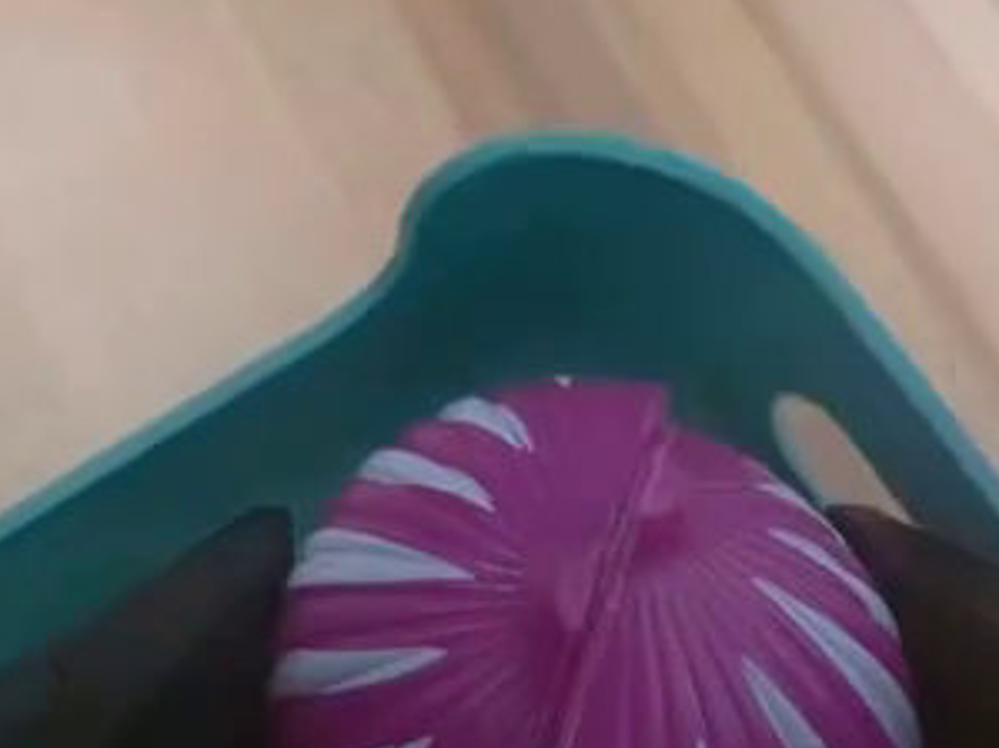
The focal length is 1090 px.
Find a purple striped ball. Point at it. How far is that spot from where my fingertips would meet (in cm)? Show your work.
Where the fingertips would meet: at (570, 540), depth ≈ 10.9 cm
Purple striped ball: at (596, 729), depth ≈ 7.4 cm
Ahead = object depth − fingertip depth = 7.4 − 10.9 = -3.5 cm
Right of the fingertips ≈ -0.2 cm
Down from the fingertips ≈ 0.7 cm
Distance = √(ahead² + right² + down²) = √((-3.5)² + (-0.2)² + 0.7²) = 3.6 cm
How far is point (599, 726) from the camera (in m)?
0.074
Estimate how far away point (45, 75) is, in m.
0.161
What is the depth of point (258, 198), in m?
0.157
